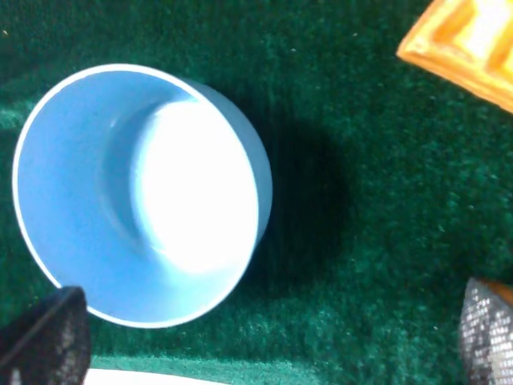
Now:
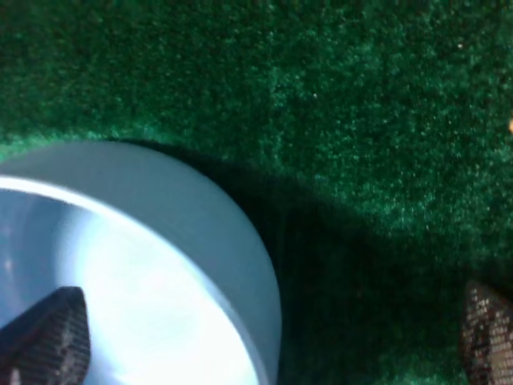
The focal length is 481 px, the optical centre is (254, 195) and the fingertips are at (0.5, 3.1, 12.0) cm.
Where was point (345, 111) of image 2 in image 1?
[311, 58]
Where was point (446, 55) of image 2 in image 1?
[367, 24]
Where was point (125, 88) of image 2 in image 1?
[181, 49]
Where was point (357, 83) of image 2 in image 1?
[317, 41]
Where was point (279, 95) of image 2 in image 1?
[272, 50]
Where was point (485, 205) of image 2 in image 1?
[398, 115]
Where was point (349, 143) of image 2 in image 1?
[314, 79]
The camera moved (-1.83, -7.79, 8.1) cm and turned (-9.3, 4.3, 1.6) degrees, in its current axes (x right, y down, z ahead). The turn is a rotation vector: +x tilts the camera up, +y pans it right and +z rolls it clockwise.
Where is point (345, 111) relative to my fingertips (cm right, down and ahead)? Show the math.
Same point in image 1: (311, 58)
Lens distortion: small
Corrected for the turn = (311, 58) rotated by (9.3, -4.3, -1.6) degrees = (272, -31)
Parallax in y = -31 - 111 = -142 px
Pixels from centre = -31 - 195 = -226 px
Depth = (focal length * move down - pixels from centre * move ahead) / parallax = (481 * (-7.79) - (-226) * 8.1) / (-142) = (-3746.99 - (-1830.6)) / (-142) = -1916.39 / (-142) = 13.5 cm
Right of the camera = (x - centre x) * depth / focal length = (345 - 254) * 13.5 / 481 = 2.6 cm
Down from the camera = (y - centre y) * depth / focal length = (111 - 195) * 13.5 / 481 = -2.4 cm
Offset = (right, down, depth) - fingertips = (2.6, -2.4, 13.5) - (0.5, 3.1, 12.0) = (2.1, -5.5, 1.5) cm
Between the fingers? no
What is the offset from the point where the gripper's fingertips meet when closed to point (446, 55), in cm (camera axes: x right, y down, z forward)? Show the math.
Same point in image 1: (367, 24)
Lens distortion: small
Corrected for the turn = (367, 24) rotated by (9.3, -4.3, -1.6) degrees = (330, -70)
Parallax in y = -70 - 55 = -125 px
Pixels from centre = -70 - 195 = -265 px
Depth = (focal length * move down - pixels from centre * move ahead) / parallax = (481 * (-7.79) - (-265) * 8.1) / (-125) = (-3746.99 - (-2146.5)) / (-125) = -1600.49 / (-125) = 12.8 cm
Right of the camera = (x - centre x) * depth / focal length = (446 - 254) * 12.8 / 481 = 5.1 cm
Down from the camera = (y - centre y) * depth / focal length = (55 - 195) * 12.8 / 481 = -3.7 cm
Offset = (right, down, depth) - fingertips = (5.1, -3.7, 12.8) - (0.5, 3.1, 12.0) = (4.6, -6.8, 0.8) cm
Between the fingers? no
